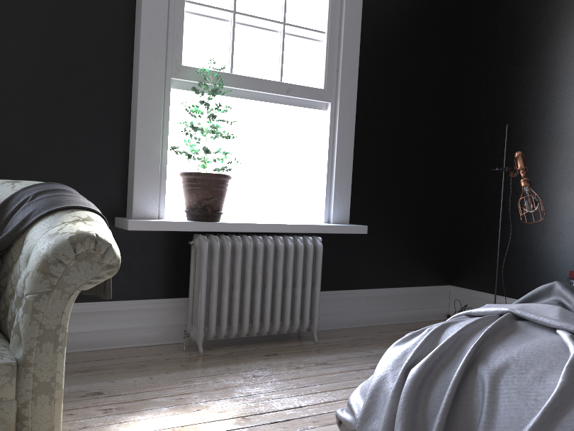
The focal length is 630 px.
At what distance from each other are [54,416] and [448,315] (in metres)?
4.26

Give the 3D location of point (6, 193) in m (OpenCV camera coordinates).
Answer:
(-1.39, -0.11, 3.17)

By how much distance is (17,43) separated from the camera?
4006 mm

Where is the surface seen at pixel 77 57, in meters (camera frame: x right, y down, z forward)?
(-1.38, -1.04, 4.19)

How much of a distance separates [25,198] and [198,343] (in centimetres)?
174

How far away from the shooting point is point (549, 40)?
524 cm

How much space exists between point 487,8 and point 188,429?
4.71 metres

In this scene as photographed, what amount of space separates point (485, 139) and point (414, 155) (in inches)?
27.0

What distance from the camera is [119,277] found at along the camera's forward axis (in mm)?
4430

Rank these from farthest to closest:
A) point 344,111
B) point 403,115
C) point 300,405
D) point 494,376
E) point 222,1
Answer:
1. point 403,115
2. point 344,111
3. point 222,1
4. point 300,405
5. point 494,376

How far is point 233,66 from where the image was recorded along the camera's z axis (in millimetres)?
4684

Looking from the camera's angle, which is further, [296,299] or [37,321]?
[296,299]

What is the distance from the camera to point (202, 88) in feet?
15.1

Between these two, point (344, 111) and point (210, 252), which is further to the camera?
point (344, 111)

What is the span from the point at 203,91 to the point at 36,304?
220 cm

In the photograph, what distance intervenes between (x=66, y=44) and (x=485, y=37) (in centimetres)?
374

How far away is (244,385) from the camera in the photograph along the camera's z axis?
3.71 m

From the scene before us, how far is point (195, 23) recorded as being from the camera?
451 centimetres

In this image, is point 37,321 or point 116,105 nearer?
point 37,321

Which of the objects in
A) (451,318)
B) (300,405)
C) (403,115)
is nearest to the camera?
(451,318)

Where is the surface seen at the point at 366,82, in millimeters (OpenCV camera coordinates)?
(693, -1154, 5438)

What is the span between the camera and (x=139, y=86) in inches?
168

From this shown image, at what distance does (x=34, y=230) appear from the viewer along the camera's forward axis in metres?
2.88
